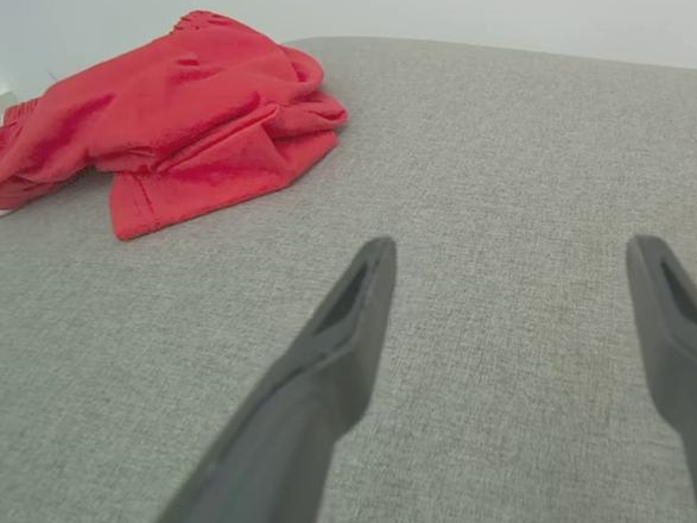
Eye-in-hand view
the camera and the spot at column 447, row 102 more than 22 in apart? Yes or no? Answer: no
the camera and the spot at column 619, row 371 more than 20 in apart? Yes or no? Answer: no
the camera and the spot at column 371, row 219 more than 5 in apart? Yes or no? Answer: yes
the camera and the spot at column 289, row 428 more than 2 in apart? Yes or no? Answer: yes
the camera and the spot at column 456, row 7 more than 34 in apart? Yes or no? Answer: no
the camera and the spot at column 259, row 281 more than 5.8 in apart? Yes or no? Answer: yes
